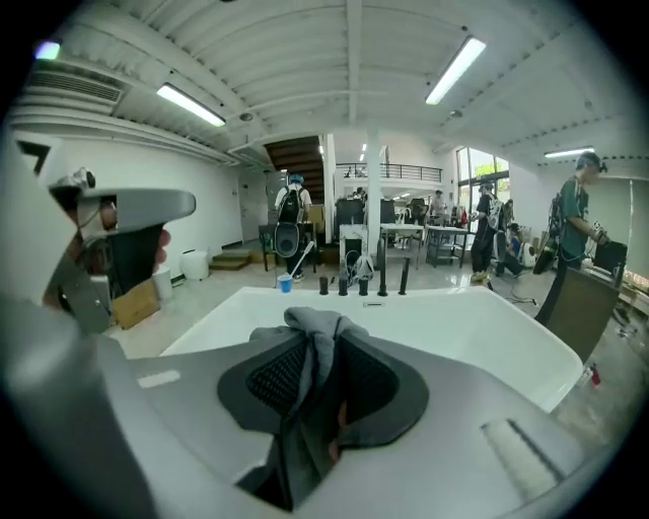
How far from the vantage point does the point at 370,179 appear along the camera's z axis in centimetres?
251.1

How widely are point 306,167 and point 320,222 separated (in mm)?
1745

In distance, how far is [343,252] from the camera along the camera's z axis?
2.426 metres

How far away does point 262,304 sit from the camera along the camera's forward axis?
2.456 feet

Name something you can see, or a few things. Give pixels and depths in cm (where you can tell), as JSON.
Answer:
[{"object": "cloth", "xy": [312, 349]}, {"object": "bathtub", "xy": [427, 325], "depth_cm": 68.4}]

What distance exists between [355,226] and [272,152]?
8.683 ft

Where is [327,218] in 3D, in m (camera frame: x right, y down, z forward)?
(0.012, -0.760, 3.040)

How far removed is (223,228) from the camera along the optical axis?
133.92 inches

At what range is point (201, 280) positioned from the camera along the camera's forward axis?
7.513 ft

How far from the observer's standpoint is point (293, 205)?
6.407ft

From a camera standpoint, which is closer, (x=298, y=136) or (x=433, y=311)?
(x=433, y=311)

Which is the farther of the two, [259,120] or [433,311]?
[259,120]

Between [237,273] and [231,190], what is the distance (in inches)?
96.77

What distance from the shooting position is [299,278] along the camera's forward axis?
2.283 metres

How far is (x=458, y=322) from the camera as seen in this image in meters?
0.665

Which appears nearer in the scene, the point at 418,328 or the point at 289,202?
the point at 418,328

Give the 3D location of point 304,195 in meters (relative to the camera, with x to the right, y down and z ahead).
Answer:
(-0.306, -0.859, 2.062)

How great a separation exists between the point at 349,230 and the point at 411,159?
5493mm
